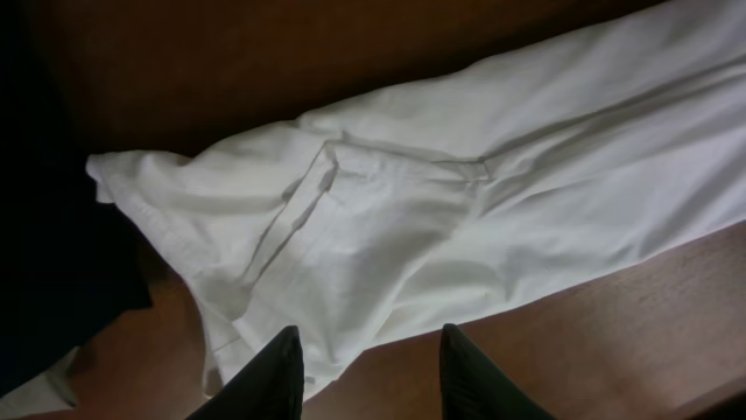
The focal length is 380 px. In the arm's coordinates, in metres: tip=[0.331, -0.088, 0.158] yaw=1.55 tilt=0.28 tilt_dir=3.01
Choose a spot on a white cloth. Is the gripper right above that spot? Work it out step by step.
White cloth: at (381, 219)
Where the gripper would land: (364, 218)
Offset right in the picture ≈ 0.012 m
Offset up in the picture ≈ -0.002 m
Picture right, in the arm's axes = (cos(yaw), sin(yaw)) = (cos(1.55), sin(1.55)) = (0.021, 1.000)
Picture up, in the arm's axes = (-sin(yaw), cos(yaw)) = (-1.000, 0.021)
Move = offset right * picture right + offset up * picture up = 0.012 * (0.021, 1.000) + (-0.002) * (-1.000, 0.021) = (0.002, 0.012) m
Target = tip + move = (0.331, -0.088) + (0.002, 0.012) = (0.333, -0.076) m
Length of the move = sqrt(0.002^2 + 0.012^2) = 0.012 m
Lined up (within 0.02 m)? 0.012 < 0.02, so yes
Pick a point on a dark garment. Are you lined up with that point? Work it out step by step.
Dark garment: at (74, 284)
Where the gripper would land: (364, 218)
Offset right in the picture ≈ -0.164 m
Offset up in the picture ≈ -0.029 m
Picture right, in the arm's axes = (cos(yaw), sin(yaw)) = (cos(1.55), sin(1.55)) = (0.021, 1.000)
Picture up, in the arm's axes = (-sin(yaw), cos(yaw)) = (-1.000, 0.021)
Move = offset right * picture right + offset up * picture up = -0.164 * (0.021, 1.000) + (-0.029) * (-1.000, 0.021) = (0.026, -0.165) m
Target = tip + move = (0.331, -0.088) + (0.026, -0.165) = (0.357, -0.253) m
Length of the move = sqrt(0.026^2 + (-0.165)^2) = 0.167 m
Lined up (within 0.02 m)? 0.167 >= 0.02, so no
